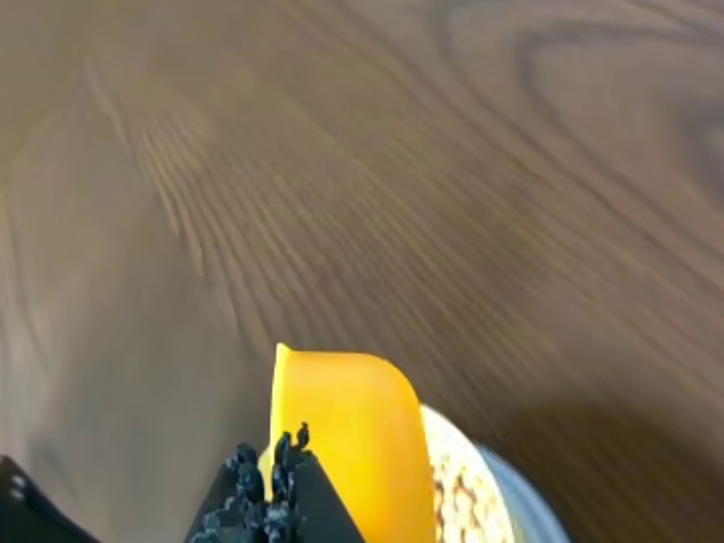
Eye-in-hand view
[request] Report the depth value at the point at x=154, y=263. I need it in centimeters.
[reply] 53.1 cm
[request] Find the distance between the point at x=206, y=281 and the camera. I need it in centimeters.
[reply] 48.2 cm
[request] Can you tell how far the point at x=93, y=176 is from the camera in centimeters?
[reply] 66.6 cm
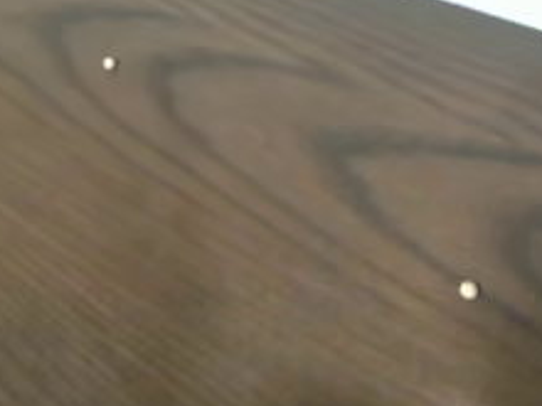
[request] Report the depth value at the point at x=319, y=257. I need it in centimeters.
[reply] 38.1 cm
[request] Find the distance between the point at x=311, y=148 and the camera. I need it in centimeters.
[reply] 41.0 cm
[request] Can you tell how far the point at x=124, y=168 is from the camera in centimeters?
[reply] 42.2 cm
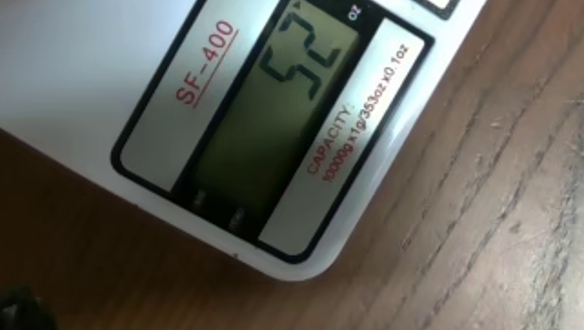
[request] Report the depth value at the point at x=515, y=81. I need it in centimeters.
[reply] 16.1 cm
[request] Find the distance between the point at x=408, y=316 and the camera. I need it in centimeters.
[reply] 17.1 cm
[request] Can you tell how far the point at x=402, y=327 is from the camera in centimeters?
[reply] 17.1 cm
